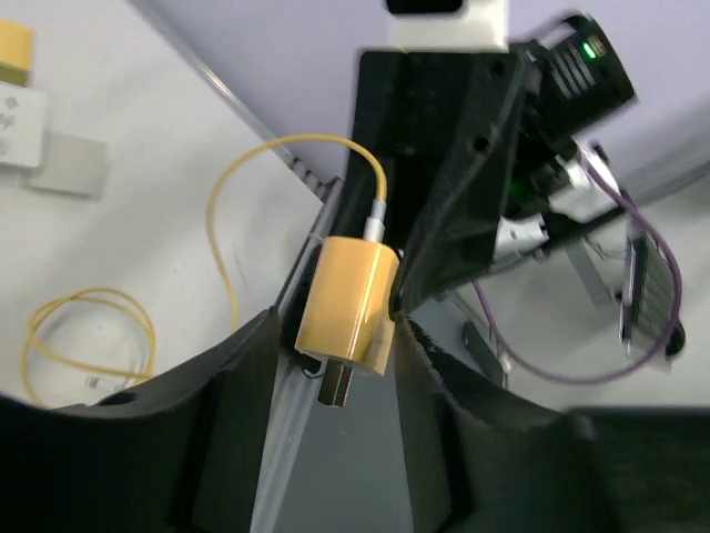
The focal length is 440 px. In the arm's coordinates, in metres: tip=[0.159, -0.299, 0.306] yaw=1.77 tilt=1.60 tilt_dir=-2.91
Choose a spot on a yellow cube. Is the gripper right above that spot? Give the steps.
Yellow cube: pixel (23, 39)
Spot straight below the gripper: (336, 320)
Error right in the picture ≈ -0.177 m
Error up in the picture ≈ 0.265 m
Picture right, in the arm's axes = (cos(yaw), sin(yaw)) = (cos(1.77), sin(1.77)) = (-0.198, 0.980)
Picture up, in the arm's axes = (-sin(yaw), cos(yaw)) = (-0.980, -0.198)
Move = error right × picture right + error up × picture up = -0.177 × (-0.198, 0.980) + 0.265 × (-0.980, -0.198) = (-0.225, -0.226) m
Target = tip + move = (0.159, -0.299) + (-0.225, -0.226) = (-0.066, -0.525) m
Length of the move = √((-0.225)² + (-0.226)²) = 0.319 m
Lined up (within 0.02 m)? 0.319 ≥ 0.02, so no
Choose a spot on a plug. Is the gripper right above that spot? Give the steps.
Plug: pixel (346, 322)
Spot straight below the gripper: (336, 320)
Error right in the picture ≈ 0.001 m
Error up in the picture ≈ -0.002 m
Picture right, in the arm's axes = (cos(yaw), sin(yaw)) = (cos(1.77), sin(1.77)) = (-0.198, 0.980)
Picture up, in the arm's axes = (-sin(yaw), cos(yaw)) = (-0.980, -0.198)
Move = error right × picture right + error up × picture up = 0.001 × (-0.198, 0.980) + (-0.002) × (-0.980, -0.198) = (0.002, 0.001) m
Target = tip + move = (0.159, -0.299) + (0.002, 0.001) = (0.161, -0.298) m
Length of the move = √(0.002² + 0.001²) = 0.002 m
Lined up (within 0.02 m)? 0.002 < 0.02, so yes
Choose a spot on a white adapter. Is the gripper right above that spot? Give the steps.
White adapter: pixel (23, 106)
Spot straight below the gripper: (336, 320)
Error right in the picture ≈ -0.153 m
Error up in the picture ≈ 0.228 m
Picture right, in the arm's axes = (cos(yaw), sin(yaw)) = (cos(1.77), sin(1.77)) = (-0.198, 0.980)
Picture up, in the arm's axes = (-sin(yaw), cos(yaw)) = (-0.980, -0.198)
Move = error right × picture right + error up × picture up = -0.153 × (-0.198, 0.980) + 0.228 × (-0.980, -0.198) = (-0.193, -0.195) m
Target = tip + move = (0.159, -0.299) + (-0.193, -0.195) = (-0.034, -0.494) m
Length of the move = √((-0.193)² + (-0.195)²) = 0.274 m
Lined up (within 0.02 m)? 0.274 ≥ 0.02, so no
